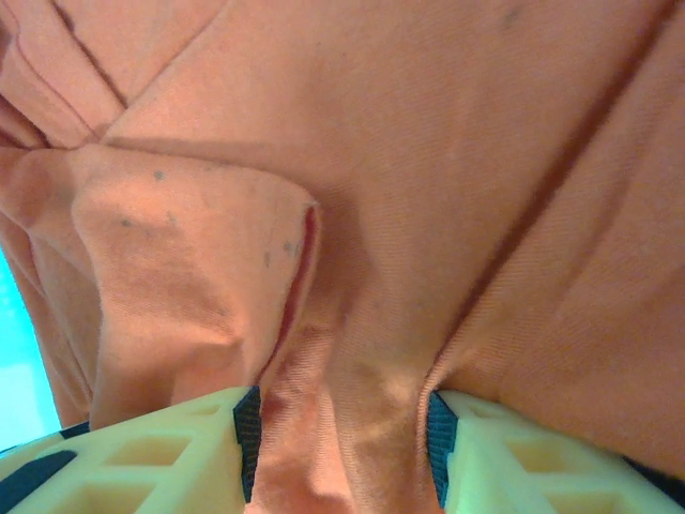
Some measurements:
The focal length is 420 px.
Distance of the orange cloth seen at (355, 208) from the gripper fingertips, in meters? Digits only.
0.044
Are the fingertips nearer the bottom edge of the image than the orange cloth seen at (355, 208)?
yes
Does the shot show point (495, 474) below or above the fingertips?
below
